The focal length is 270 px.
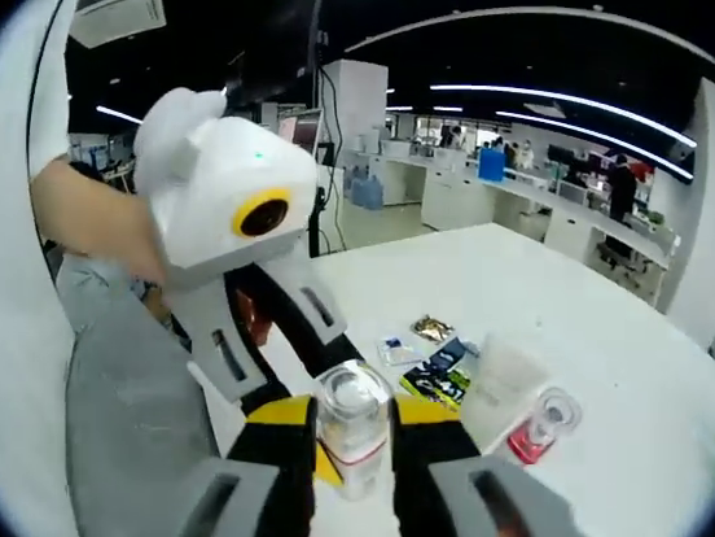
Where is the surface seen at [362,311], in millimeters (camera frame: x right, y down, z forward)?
(8, 81, 501)

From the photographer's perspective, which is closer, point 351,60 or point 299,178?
point 299,178

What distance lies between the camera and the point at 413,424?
7.9 cm

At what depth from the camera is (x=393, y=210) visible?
3797 millimetres

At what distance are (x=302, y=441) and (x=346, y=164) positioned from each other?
14.570ft

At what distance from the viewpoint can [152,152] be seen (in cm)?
7.5

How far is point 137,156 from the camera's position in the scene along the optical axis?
0.249 feet

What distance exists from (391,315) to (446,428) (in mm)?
426

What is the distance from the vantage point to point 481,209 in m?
2.611

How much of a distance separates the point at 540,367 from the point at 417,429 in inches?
5.01

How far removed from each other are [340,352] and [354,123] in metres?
4.450

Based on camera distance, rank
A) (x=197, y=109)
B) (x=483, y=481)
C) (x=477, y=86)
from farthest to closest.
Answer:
(x=477, y=86) → (x=197, y=109) → (x=483, y=481)

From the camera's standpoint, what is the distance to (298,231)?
13.9 centimetres

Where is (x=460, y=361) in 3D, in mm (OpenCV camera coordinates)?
(162, 144, 387)

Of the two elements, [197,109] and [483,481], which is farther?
[197,109]

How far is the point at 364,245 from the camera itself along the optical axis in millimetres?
2663

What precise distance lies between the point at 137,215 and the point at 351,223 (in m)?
3.128

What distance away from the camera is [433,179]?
2928mm

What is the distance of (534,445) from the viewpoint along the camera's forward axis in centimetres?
13.7

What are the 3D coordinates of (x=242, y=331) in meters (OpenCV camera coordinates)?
(-0.056, 0.030, 0.122)

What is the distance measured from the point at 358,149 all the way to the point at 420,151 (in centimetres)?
100.6

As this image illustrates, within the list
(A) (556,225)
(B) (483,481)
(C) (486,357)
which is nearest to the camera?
(B) (483,481)

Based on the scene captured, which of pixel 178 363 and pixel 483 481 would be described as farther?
pixel 178 363
